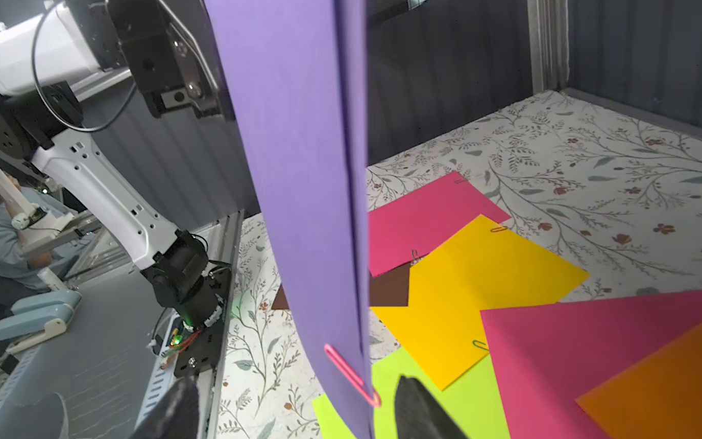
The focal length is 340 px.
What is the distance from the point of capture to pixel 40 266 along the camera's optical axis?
3.579 feet

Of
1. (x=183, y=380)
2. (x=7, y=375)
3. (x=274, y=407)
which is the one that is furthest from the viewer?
(x=7, y=375)

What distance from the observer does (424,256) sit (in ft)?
1.693

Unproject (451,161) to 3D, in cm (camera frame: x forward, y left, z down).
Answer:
(67.5, -18.1, -10.4)

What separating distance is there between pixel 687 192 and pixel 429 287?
1.018 feet

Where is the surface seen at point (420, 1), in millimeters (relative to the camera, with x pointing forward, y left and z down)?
(533, -103, -311)

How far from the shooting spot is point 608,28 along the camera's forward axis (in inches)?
24.64

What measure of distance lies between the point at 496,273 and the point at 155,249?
1.473ft

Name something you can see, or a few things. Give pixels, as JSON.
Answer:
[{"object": "pink paperclip", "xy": [350, 375]}]

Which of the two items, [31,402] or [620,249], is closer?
[620,249]

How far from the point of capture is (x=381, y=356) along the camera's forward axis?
16.38 inches

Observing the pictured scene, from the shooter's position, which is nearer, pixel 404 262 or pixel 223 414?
pixel 223 414

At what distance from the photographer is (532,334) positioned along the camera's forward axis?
0.387 metres

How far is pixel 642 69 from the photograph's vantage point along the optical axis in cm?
60.1

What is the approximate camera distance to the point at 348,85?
0.201 feet

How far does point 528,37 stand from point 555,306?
0.570 metres

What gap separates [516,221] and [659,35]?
1.096ft

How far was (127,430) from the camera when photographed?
0.435m
